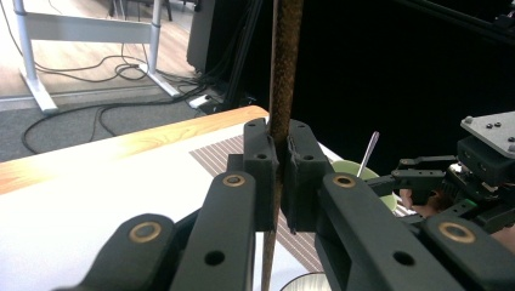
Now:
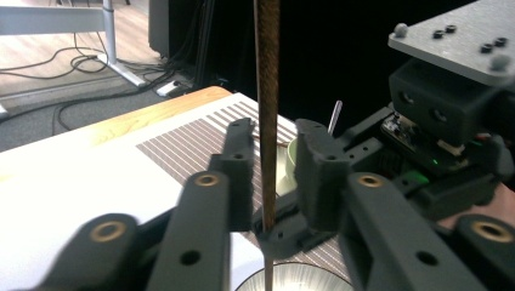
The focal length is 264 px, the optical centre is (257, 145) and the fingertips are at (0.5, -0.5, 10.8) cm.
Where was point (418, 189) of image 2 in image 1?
[475, 214]
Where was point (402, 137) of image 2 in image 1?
[460, 176]
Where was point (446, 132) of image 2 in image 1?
[486, 177]
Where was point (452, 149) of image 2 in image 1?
[489, 188]
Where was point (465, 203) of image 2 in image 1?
[500, 224]
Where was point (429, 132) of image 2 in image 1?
[476, 176]
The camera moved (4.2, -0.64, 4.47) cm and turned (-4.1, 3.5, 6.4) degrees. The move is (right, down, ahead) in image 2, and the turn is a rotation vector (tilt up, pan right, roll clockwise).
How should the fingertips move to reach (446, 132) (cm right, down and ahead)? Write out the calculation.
Match in image 1: (486, 177)
Lens distortion: small, but the point shifts too little to triangulate reliably
Depth ≈ 13.0 cm
Right of the camera = (x - centre x) · depth / focal length = (446 - 257) · 13.0 / 264 = 9.3 cm
Down from the camera = (y - centre y) · depth / focal length = (132 - 145) · 13.0 / 264 = -0.6 cm
Offset = (right, down, depth) - fingertips = (9.3, -0.6, 13.0) - (0.5, -0.5, 10.8) = (8.8, -0.1, 2.2) cm
Between the fingers? no
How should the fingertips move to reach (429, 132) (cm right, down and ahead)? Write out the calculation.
Match in image 1: (476, 176)
Lens distortion: small, but the point shifts too little to triangulate reliably
Depth ≈ 14.4 cm
Right of the camera = (x - centre x) · depth / focal length = (429 - 257) · 14.4 / 264 = 9.4 cm
Down from the camera = (y - centre y) · depth / focal length = (132 - 145) · 14.4 / 264 = -0.7 cm
Offset = (right, down, depth) - fingertips = (9.4, -0.7, 14.4) - (0.5, -0.5, 10.8) = (8.9, -0.2, 3.6) cm
Between the fingers? no
